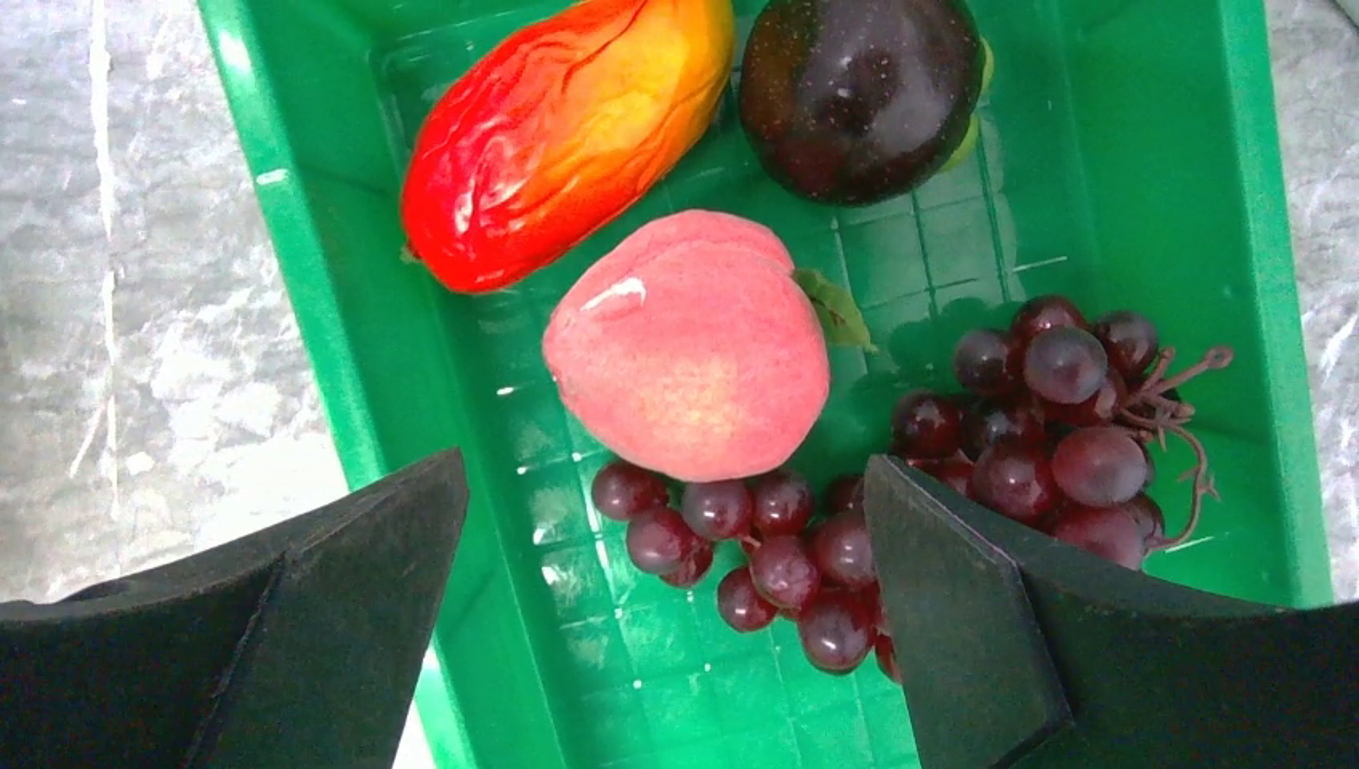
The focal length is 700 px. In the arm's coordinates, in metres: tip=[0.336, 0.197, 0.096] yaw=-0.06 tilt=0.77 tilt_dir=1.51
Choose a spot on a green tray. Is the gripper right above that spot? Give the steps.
Green tray: pixel (1111, 204)
Going straight down, the gripper lands at: (668, 449)
Error right in the picture ≈ 0.139 m
Error up in the picture ≈ 0.067 m
Picture right, in the arm's axes = (cos(yaw), sin(yaw)) = (cos(-0.06), sin(-0.06)) = (0.998, -0.060)
Picture up, in the arm's axes = (-sin(yaw), cos(yaw)) = (0.060, 0.998)
Move = error right * picture right + error up * picture up = 0.139 * (0.998, -0.060) + 0.067 * (0.060, 0.998) = (0.143, 0.059) m
New position = tip + move = (0.336, 0.197) + (0.143, 0.059) = (0.479, 0.256) m
Length of the move = sqrt(0.143^2 + 0.059^2) = 0.155 m
Lined up (within 0.02 m)? 0.155 >= 0.02, so no
